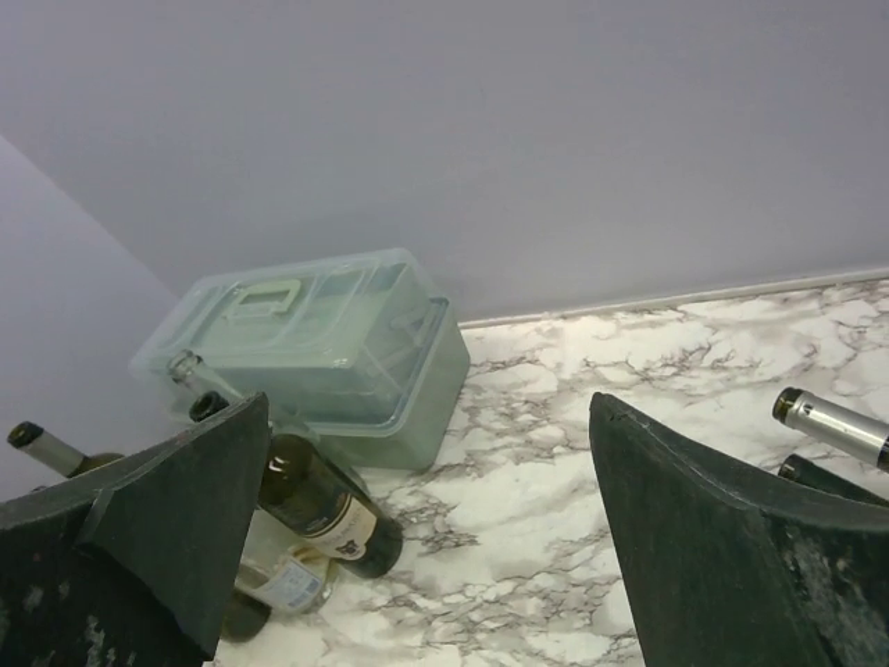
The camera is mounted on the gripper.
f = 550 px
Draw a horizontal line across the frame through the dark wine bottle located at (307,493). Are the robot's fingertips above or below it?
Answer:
The robot's fingertips appear above the dark wine bottle located at (307,493) in the frame.
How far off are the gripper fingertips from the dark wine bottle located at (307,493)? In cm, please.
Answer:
39.4 cm, roughly.
